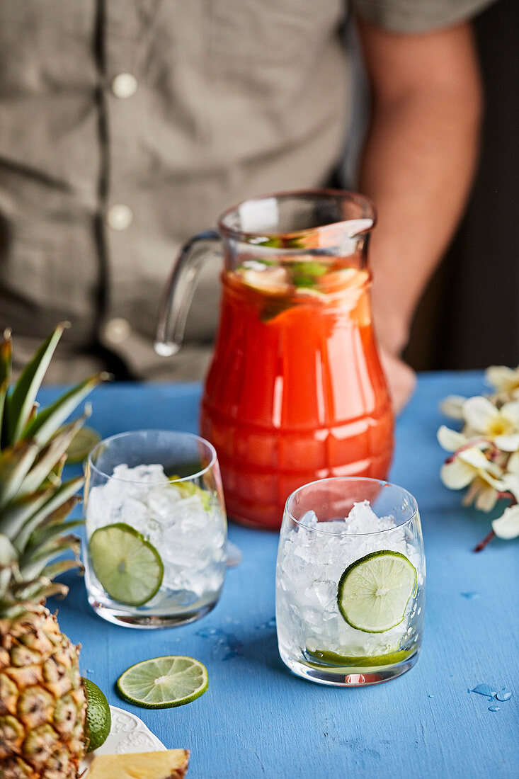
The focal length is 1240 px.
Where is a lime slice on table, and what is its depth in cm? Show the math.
Pixel: (163, 682)
Opposite edges: (117, 687), (207, 676)
Size in the image = sqrt((207 - 117)^2 + (687 - 676)^2) = 91 px
True size ≈ 5.1 cm
Distance from the camera = focal length * true size / size in the image = 1240 * 5.1 / 91 = 69.5 cm
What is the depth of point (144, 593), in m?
0.728
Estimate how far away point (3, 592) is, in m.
0.595
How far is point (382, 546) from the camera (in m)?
0.677
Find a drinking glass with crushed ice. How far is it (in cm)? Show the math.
Pixel: (350, 581)
Opposite edges: (348, 685), (352, 476)
Size in the image = sqrt((352 - 348)^2 + (685 - 476)^2) = 209 px
True size ≈ 11.5 cm
Distance from the camera = focal length * true size / size in the image = 1240 * 11.5 / 209 = 68.2 cm
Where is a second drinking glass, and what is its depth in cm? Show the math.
Pixel: (154, 528)
Opposite edges: (154, 430), (154, 626)
Size in the image = 626 - 430 = 196 px
True size ≈ 11.7 cm
Distance from the camera = focal length * true size / size in the image = 1240 * 11.7 / 196 = 74.0 cm
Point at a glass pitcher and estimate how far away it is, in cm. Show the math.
Pixel: (289, 348)
Opposite edges: (280, 523), (284, 194)
Size in the image = sqrt((284 - 280)^2 + (523 - 194)^2) = 329 px
True size ≈ 21.8 cm
Distance from the camera = focal length * true size / size in the image = 1240 * 21.8 / 329 = 82.2 cm
